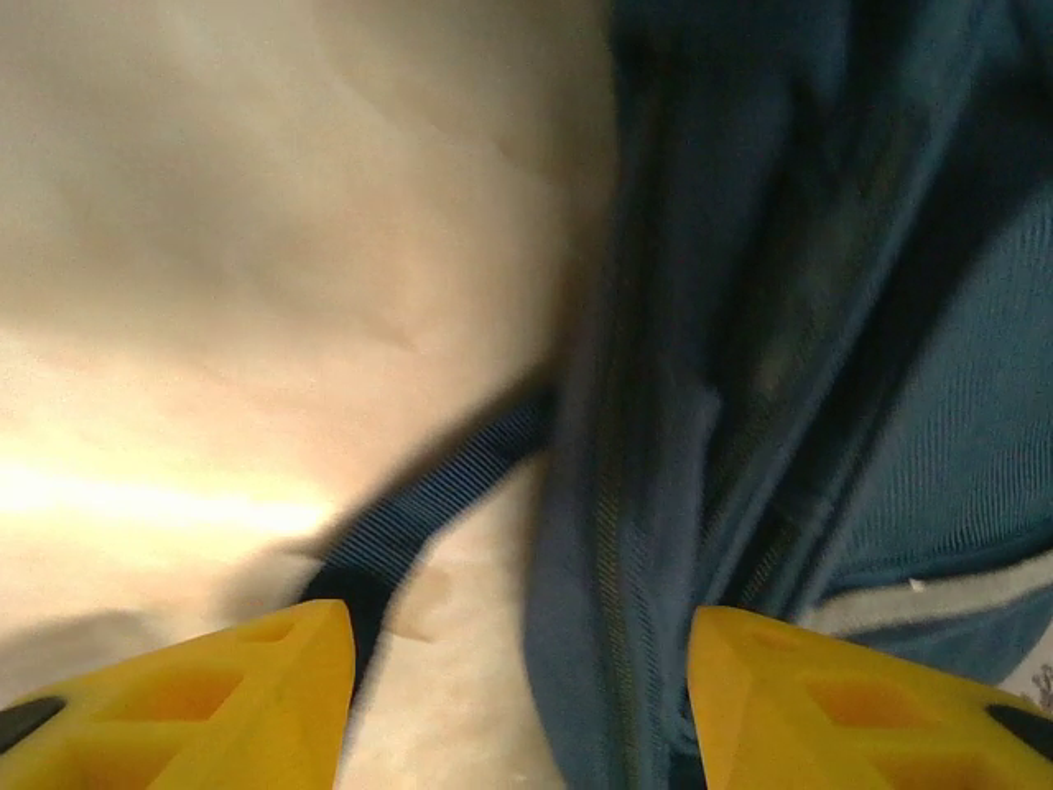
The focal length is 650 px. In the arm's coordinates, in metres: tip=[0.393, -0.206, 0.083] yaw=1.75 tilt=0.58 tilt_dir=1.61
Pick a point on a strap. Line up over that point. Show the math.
Strap: pixel (426, 496)
Where the gripper would land: (359, 430)
Error right in the picture: about 0.013 m
Error up in the picture: about -0.022 m
Picture right, in the arm's axes = (cos(yaw), sin(yaw)) = (cos(1.75), sin(1.75)) = (-0.178, 0.984)
Picture up, in the arm's axes = (-sin(yaw), cos(yaw)) = (-0.984, -0.178)
Move = error right * picture right + error up * picture up = 0.013 * (-0.178, 0.984) + (-0.022) * (-0.984, -0.178) = (0.019, 0.017) m
Target = tip + move = (0.393, -0.206) + (0.019, 0.017) = (0.412, -0.189) m
Length of the move = sqrt(0.019^2 + 0.017^2) = 0.025 m
Lined up to begin with (within 0.02 m)? 0.025 >= 0.02, so no
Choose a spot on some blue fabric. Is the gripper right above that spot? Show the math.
Blue fabric: pixel (658, 543)
Where the gripper would land: (359, 430)
Error right in the picture: about 0.044 m
Error up in the picture: about -0.015 m
Picture right, in the arm's axes = (cos(yaw), sin(yaw)) = (cos(1.75), sin(1.75)) = (-0.178, 0.984)
Picture up, in the arm's axes = (-sin(yaw), cos(yaw)) = (-0.984, -0.178)
Move = error right * picture right + error up * picture up = 0.044 * (-0.178, 0.984) + (-0.015) * (-0.984, -0.178) = (0.007, 0.046) m
Target = tip + move = (0.393, -0.206) + (0.007, 0.046) = (0.400, -0.160) m
Length of the move = sqrt(0.007^2 + 0.046^2) = 0.047 m
Lined up (within 0.02 m)? 0.047 >= 0.02, so no
